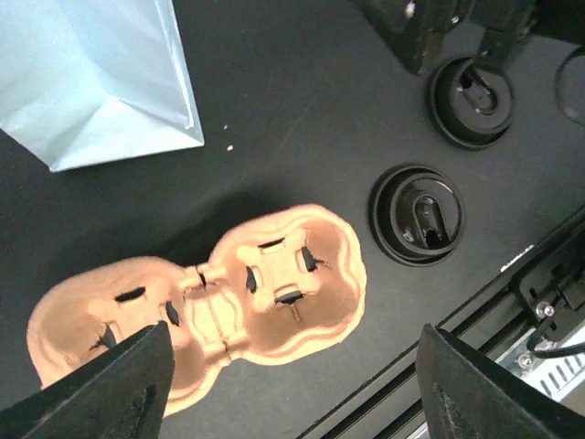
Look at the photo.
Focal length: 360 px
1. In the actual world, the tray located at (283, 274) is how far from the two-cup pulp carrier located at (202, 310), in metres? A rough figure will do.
Estimated: 0.08 metres.
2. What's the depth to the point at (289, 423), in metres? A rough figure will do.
Somewhere near 0.28 metres.
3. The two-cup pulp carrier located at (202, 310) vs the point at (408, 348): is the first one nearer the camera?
Yes
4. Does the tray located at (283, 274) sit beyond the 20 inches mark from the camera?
No
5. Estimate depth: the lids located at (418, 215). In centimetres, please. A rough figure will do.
Somewhere near 30 centimetres.
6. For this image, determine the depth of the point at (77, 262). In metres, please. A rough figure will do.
0.26 metres, roughly.
